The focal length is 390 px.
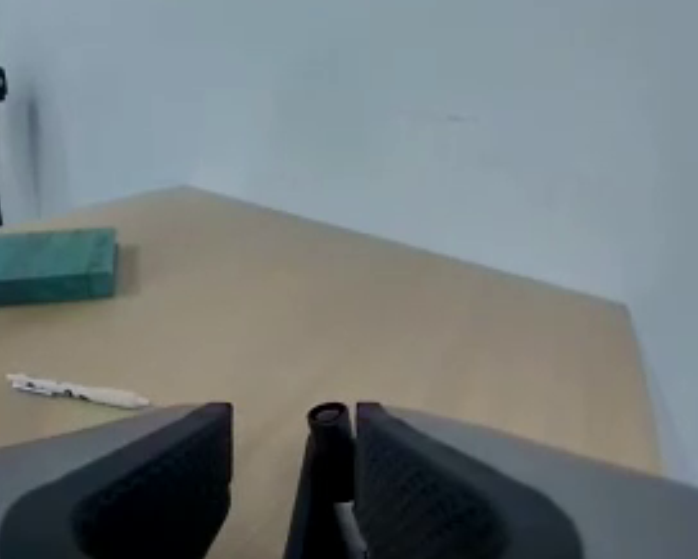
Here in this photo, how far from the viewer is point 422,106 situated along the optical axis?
0.602 meters

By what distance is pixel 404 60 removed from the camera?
1.916ft

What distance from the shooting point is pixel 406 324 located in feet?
1.542

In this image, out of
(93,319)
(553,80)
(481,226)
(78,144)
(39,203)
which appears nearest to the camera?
(93,319)

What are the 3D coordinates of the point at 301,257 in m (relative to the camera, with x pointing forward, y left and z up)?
(0.607, 0.074, 0.033)

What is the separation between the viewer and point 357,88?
639 millimetres

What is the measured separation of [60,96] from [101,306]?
1.286 meters

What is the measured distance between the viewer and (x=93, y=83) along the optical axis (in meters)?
0.992

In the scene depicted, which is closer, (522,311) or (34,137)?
(522,311)

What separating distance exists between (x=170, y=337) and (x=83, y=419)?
133 mm

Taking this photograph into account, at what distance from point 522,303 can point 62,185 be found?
1.650 m

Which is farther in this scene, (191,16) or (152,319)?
(191,16)

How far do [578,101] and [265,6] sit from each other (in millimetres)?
602

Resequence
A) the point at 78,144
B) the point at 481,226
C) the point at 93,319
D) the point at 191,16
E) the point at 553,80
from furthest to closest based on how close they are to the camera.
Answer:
1. the point at 78,144
2. the point at 191,16
3. the point at 481,226
4. the point at 553,80
5. the point at 93,319

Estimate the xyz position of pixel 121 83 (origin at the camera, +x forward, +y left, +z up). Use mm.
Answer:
(923, 665, 568)

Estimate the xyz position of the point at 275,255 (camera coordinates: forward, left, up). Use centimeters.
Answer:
(60.8, 11.5, 3.7)

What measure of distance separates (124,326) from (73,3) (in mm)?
1328

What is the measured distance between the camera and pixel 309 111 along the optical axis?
69.7 cm

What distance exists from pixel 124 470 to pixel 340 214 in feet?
2.328

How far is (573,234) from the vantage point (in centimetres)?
57.2

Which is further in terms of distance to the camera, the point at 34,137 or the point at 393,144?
the point at 34,137

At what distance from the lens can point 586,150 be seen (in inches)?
20.38

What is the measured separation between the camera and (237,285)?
505mm
